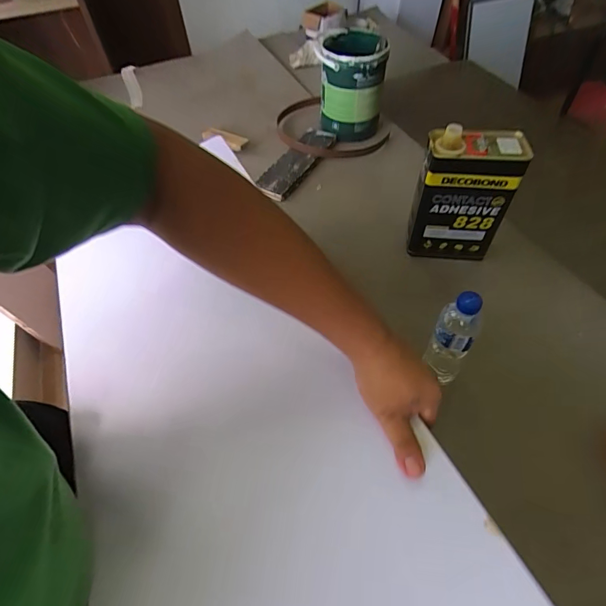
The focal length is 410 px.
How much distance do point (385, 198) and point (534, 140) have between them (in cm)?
38.1

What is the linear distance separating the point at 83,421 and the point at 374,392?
0.340 meters

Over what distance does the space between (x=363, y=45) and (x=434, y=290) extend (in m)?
0.670

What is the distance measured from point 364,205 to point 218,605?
771 mm

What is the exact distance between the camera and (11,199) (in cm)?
22.2

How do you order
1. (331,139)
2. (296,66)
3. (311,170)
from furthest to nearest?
(296,66) → (331,139) → (311,170)

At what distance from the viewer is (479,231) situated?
2.594 ft

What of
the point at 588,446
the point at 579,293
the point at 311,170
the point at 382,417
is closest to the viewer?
the point at 382,417

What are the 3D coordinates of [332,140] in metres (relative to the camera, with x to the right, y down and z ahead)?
(0.082, -0.459, 1.146)

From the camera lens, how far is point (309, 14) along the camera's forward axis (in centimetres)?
158.1

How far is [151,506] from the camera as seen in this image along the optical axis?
0.403m

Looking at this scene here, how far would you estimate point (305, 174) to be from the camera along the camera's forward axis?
1037 millimetres

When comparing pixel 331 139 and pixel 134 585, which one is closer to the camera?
pixel 134 585

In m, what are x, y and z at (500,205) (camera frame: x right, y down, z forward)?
(0.361, -0.178, 0.740)

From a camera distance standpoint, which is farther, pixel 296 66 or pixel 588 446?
pixel 296 66

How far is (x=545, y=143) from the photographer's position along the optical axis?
38.20 inches

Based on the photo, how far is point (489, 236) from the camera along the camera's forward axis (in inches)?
31.54

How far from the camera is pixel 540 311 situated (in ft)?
2.621

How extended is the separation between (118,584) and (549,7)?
103.48 inches

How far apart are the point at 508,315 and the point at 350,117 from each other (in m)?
0.657

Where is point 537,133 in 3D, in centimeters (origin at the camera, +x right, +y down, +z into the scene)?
(54.4, -39.4, 94.2)

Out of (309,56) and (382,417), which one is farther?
(309,56)

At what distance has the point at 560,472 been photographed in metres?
0.640
